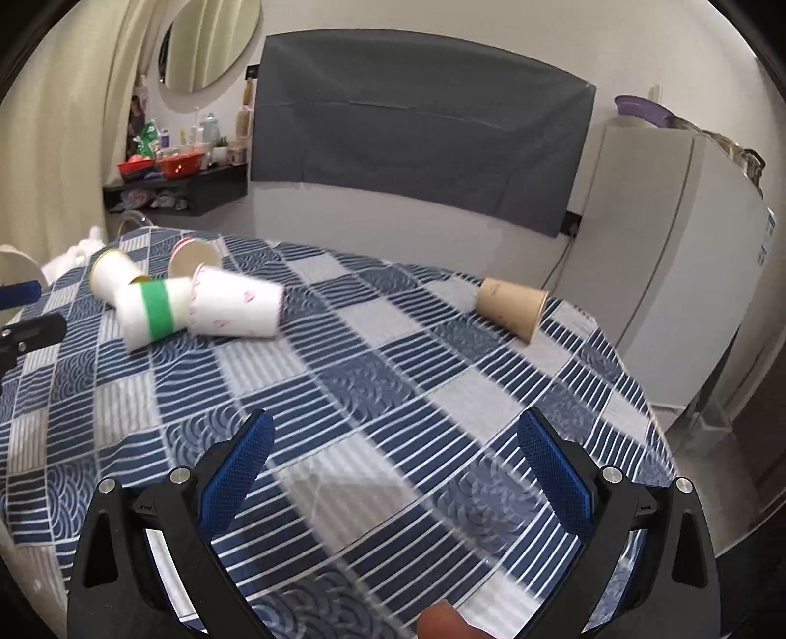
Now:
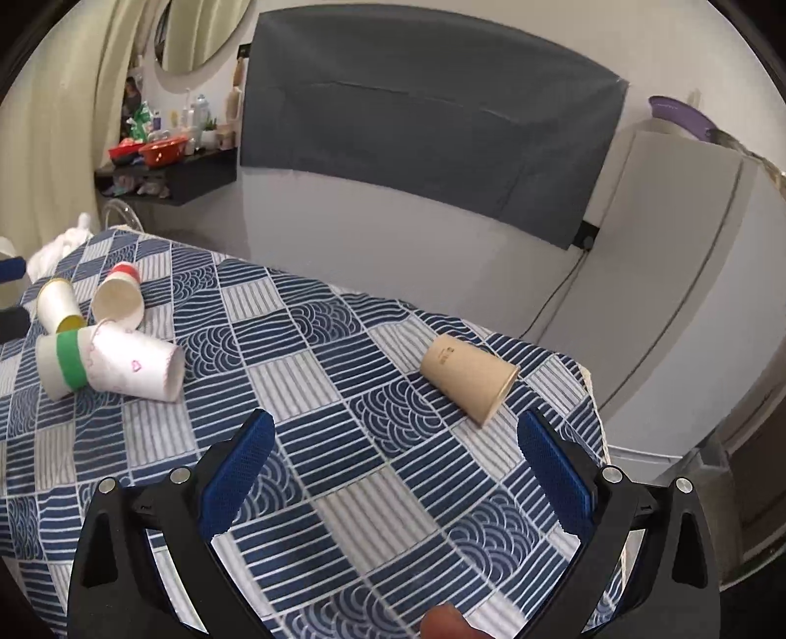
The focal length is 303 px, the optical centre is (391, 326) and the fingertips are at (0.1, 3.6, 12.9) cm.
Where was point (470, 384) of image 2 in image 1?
[518, 307]
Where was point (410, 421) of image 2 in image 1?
[477, 340]
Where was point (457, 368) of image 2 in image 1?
[505, 296]
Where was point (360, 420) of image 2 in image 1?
[441, 340]
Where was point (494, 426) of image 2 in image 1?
[537, 344]
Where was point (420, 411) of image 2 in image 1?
[482, 334]
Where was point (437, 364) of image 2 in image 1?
[490, 296]
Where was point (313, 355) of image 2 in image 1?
[388, 302]
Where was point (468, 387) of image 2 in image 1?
[517, 309]
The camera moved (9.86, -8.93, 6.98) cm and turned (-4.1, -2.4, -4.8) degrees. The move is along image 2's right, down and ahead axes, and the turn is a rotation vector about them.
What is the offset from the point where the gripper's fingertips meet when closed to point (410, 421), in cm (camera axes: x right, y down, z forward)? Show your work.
Match in image 1: (477, 340)
Lens distortion: small
With the camera's turn undone = (477, 340) rotated by (4.1, 2.4, 4.8) degrees = (490, 326)
Shift in y = 326 - 421 = -95 px
Pixels from centre = 326 - 326 = 0 px
Depth = (focal length × move down - pixels from centre × move ahead) / shift = (303 × (-8.93) - 0 × 6.98) / (-95) = (-2705.79 - 0) / (-95) = -2705.79 / (-95) = 28.5 cm
Right of the camera ≈ 1.8 cm
Down from the camera ≈ 9.3 cm
From the fingertips = (right, down, depth) - fingertips = (1.8, 9.3, 28.5) - (0.1, 3.6, 12.9) = (1.7, 5.7, 15.6) cm
Would the fingertips close on that exact spot? no
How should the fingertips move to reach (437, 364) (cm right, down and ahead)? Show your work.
Match in image 1: (490, 296)
Lens distortion: small
With the camera's turn undone = (490, 296) rotated by (4.1, 2.4, 4.8) degrees = (508, 282)
Shift in y = 282 - 364 = -82 px
Pixels from centre = 282 - 326 = -44 px
Depth = (focal length × move down - pixels from centre × move ahead) / shift = (303 × (-8.93) - (-44) × 6.98) / (-82) = (-2705.79 - (-307.12)) / (-82) = -2398.67 / (-82) = 29.3 cm
Right of the camera = (x - centre x) × depth / focal length = (437 - 391) × 29.3 / 303 = 4.4 cm
Down from the camera = (y - centre y) × depth / focal length = (364 - 326) × 29.3 / 303 = 3.7 cm
From the fingertips = (right, down, depth) - fingertips = (4.4, 3.7, 29.3) - (0.1, 3.6, 12.9) = (4.3, 0.1, 16.4) cm
Would the fingertips close on that exact spot? no
